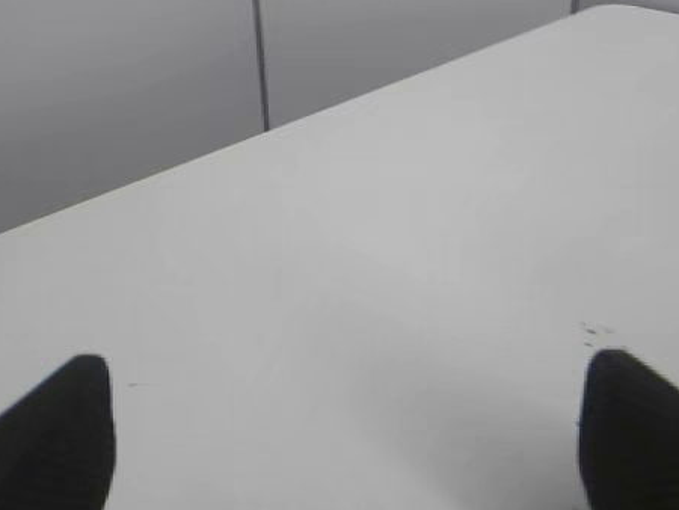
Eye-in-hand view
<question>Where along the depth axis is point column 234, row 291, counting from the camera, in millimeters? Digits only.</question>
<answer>381</answer>
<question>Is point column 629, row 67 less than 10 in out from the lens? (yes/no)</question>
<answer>No.</answer>
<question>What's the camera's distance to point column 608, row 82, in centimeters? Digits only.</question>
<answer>59.3</answer>
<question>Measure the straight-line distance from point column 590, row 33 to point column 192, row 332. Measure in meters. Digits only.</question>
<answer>0.514</answer>
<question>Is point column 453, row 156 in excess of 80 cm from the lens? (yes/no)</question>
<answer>No.</answer>
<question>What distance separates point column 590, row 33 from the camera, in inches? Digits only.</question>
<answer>27.1</answer>
